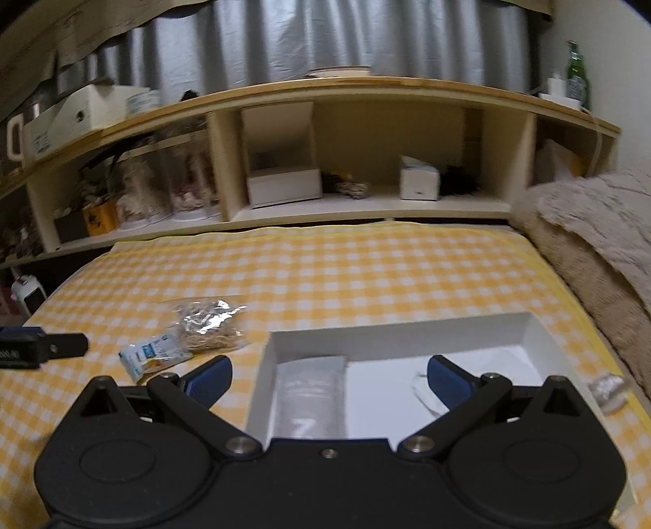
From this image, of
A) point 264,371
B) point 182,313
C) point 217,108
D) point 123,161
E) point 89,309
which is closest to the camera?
point 264,371

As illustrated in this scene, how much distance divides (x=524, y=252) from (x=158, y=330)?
2.133ft

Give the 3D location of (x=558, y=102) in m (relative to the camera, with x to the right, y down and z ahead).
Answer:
(0.557, -0.444, 0.490)

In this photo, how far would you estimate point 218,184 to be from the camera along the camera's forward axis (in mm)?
586

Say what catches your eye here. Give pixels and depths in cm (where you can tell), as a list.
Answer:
- clear flat pouch (311, 395)
- white box (407, 334): 32.4 cm
- silvery wrapper (608, 391)

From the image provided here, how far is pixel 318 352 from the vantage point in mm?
334

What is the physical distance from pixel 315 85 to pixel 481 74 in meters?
0.581

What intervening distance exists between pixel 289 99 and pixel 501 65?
2.355 feet

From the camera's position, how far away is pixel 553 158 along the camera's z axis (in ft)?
2.065

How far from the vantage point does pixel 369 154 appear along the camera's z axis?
783 millimetres

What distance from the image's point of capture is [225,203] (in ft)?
2.010

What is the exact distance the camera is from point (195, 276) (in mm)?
495

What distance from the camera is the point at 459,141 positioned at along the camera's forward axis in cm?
76.1

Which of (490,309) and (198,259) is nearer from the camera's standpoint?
(490,309)

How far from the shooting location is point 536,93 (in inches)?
27.73

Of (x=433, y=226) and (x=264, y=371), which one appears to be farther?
(x=433, y=226)

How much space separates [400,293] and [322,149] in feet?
1.716

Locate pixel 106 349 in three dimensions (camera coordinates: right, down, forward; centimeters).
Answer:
(-33.3, 9.9, 34.7)
